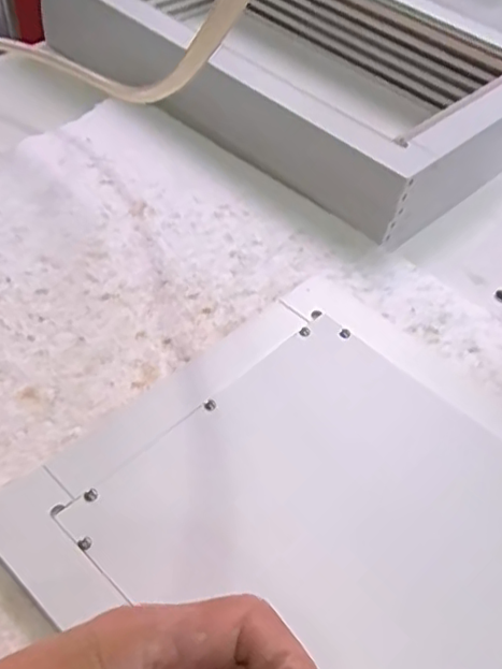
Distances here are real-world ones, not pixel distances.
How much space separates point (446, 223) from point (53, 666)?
1.457 feet

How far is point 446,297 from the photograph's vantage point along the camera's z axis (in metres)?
0.45

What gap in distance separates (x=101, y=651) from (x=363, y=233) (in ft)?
1.18

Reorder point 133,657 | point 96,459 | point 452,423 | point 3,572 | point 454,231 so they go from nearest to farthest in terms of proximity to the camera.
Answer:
1. point 133,657
2. point 3,572
3. point 96,459
4. point 452,423
5. point 454,231

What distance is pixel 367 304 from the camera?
0.44 m

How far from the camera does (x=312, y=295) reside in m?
0.43

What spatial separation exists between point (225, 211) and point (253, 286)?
8.0 centimetres

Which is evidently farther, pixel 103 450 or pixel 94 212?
pixel 94 212

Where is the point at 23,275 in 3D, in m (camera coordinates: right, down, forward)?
(-0.150, -0.039, 0.434)

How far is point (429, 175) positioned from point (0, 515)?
0.35 meters

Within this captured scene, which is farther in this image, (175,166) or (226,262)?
(175,166)

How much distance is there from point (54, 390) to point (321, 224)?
0.23 metres

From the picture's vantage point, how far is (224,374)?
1.229ft

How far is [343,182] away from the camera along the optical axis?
48.4 centimetres

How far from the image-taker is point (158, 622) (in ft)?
0.71

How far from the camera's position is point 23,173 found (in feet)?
1.65

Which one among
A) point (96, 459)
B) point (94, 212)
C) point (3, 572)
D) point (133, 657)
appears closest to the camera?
point (133, 657)

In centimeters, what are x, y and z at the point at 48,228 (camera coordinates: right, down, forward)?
(-14.3, -7.5, 46.8)

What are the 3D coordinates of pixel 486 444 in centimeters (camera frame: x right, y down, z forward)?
(13.2, 6.1, 36.4)

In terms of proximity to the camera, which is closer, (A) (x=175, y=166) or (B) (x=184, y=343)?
(B) (x=184, y=343)

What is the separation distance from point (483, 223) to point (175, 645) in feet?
1.43

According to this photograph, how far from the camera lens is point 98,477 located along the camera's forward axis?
1.064 ft

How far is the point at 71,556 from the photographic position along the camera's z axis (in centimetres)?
29.7
